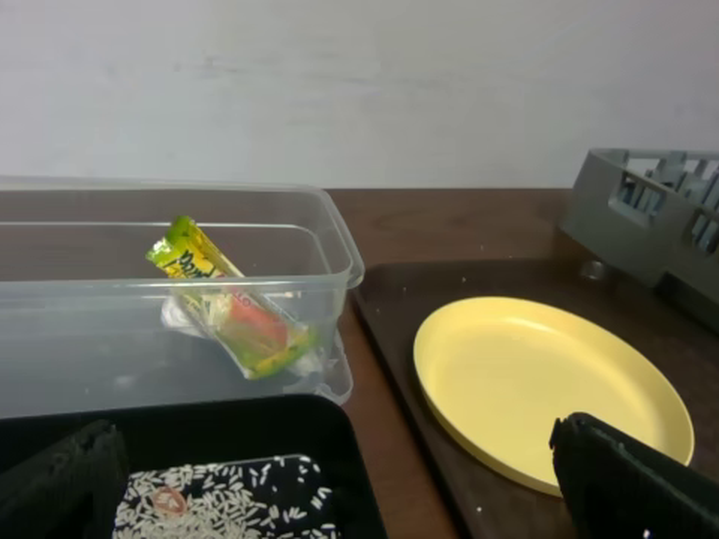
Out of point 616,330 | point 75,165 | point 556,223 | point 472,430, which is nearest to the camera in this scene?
point 472,430

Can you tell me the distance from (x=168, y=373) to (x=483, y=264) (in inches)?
12.79

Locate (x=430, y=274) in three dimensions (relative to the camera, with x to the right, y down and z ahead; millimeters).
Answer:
(67, 5, 470)

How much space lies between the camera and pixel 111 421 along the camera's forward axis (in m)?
0.239

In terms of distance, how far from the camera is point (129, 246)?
349 millimetres

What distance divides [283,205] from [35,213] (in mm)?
171

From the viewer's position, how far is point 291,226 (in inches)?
14.61

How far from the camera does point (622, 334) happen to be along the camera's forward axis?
434mm

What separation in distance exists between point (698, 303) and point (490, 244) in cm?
20.2

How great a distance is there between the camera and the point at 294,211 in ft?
1.195

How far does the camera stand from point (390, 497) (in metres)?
0.267

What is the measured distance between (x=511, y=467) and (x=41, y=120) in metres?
0.538

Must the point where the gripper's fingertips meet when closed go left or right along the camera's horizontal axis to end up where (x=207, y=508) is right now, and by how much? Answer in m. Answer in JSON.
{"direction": "left", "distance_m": 0.072}

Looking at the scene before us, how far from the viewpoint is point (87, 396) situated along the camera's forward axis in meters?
0.274

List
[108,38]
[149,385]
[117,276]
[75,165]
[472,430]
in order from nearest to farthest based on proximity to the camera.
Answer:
[149,385] < [472,430] < [117,276] < [108,38] < [75,165]

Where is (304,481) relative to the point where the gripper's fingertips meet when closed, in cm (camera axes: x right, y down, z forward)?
(-2.5, 8.3, 17.0)

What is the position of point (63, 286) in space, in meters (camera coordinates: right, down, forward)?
(-0.141, 0.008, 0.225)

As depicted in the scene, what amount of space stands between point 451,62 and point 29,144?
0.489 m

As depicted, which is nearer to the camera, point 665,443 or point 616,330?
point 665,443

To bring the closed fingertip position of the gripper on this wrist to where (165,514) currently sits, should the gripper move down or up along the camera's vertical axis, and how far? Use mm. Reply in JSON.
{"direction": "down", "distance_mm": 88}

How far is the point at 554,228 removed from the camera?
2.066ft

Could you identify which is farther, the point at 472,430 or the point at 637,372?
the point at 637,372

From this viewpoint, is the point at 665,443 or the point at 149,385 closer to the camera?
the point at 149,385

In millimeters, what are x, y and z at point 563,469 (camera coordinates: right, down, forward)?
(36, 36, 88)

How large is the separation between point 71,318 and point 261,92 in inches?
15.10

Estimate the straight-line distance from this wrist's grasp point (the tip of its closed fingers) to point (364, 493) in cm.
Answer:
15.5

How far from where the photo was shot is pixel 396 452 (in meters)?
0.293
